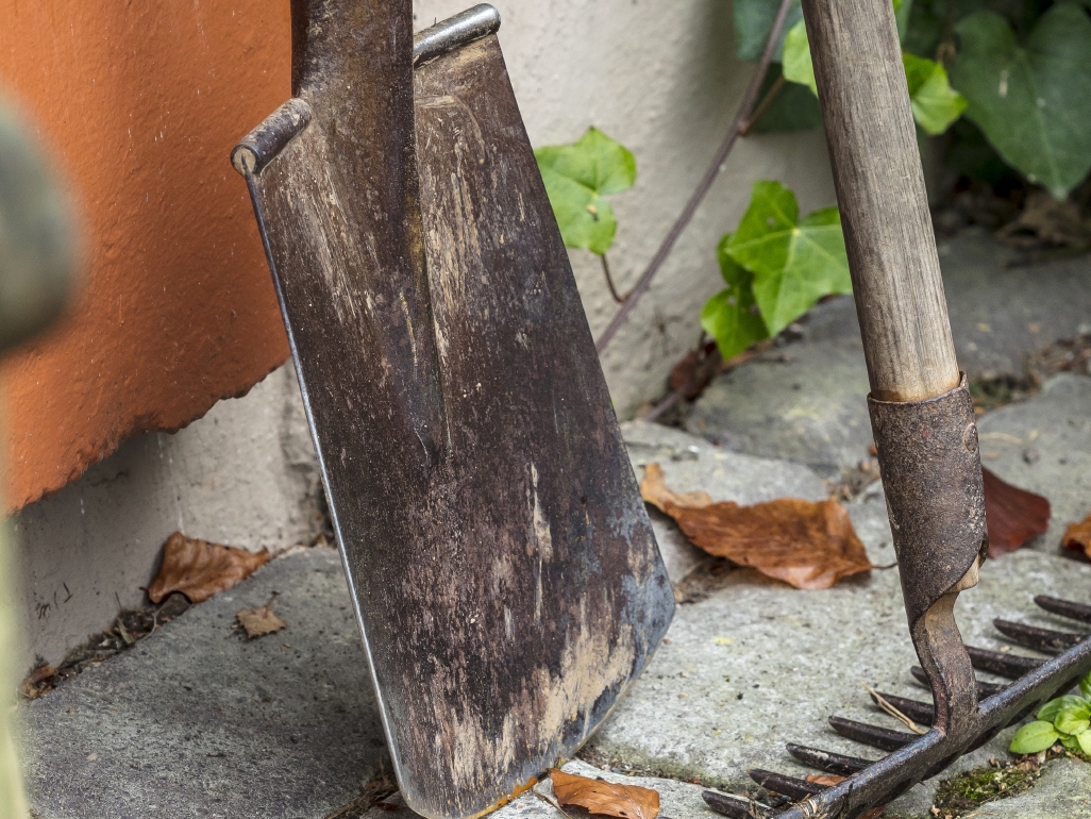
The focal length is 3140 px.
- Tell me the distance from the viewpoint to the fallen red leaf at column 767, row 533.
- roughly 1139mm
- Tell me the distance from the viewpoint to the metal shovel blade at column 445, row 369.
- roughly 986mm
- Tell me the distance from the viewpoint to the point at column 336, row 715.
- roughly 1032mm
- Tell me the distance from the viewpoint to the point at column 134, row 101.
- roughly 978mm
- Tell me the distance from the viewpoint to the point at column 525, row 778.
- roughly 987mm
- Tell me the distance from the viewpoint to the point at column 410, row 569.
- roughly 957mm
